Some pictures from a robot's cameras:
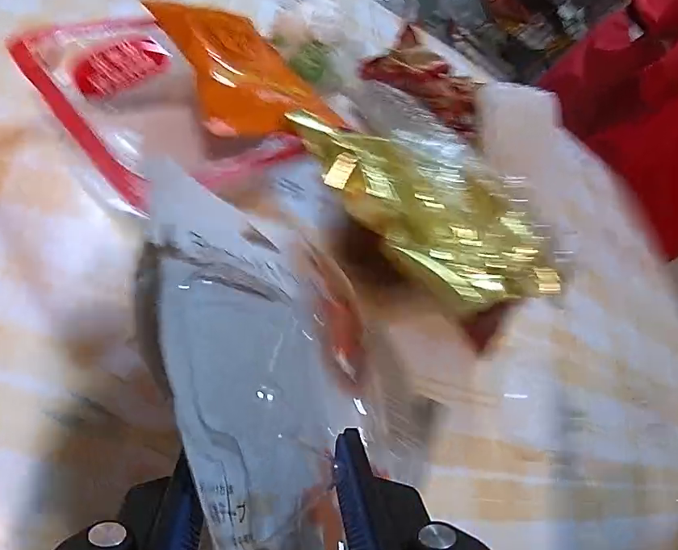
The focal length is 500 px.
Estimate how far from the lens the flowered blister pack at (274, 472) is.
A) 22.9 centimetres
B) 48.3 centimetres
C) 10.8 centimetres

C

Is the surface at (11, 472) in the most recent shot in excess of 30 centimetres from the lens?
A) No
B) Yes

A

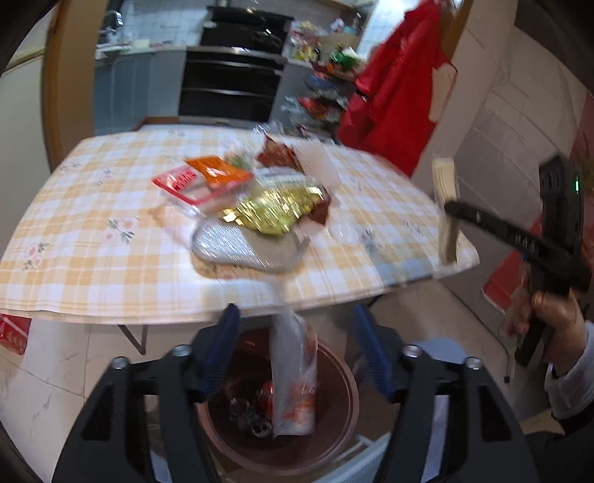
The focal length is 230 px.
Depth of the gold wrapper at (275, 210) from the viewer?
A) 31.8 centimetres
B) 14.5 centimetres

A

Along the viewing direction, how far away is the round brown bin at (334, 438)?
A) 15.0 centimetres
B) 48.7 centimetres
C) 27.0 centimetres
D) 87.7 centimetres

C

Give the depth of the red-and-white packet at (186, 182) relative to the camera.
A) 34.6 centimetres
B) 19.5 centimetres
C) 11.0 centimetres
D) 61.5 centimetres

A

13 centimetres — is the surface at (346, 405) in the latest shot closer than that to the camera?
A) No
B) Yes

A

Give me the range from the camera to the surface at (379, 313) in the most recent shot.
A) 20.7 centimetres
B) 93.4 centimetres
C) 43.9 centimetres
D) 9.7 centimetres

B

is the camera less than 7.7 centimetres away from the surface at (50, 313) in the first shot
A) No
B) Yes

A

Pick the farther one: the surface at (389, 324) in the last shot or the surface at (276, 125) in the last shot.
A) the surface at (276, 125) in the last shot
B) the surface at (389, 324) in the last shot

A

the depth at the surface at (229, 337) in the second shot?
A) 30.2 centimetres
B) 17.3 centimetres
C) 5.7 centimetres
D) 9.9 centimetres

D

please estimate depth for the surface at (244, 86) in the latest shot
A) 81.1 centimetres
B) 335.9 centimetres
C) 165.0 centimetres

C

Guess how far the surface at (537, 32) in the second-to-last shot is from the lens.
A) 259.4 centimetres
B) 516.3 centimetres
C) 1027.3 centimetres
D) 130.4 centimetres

D

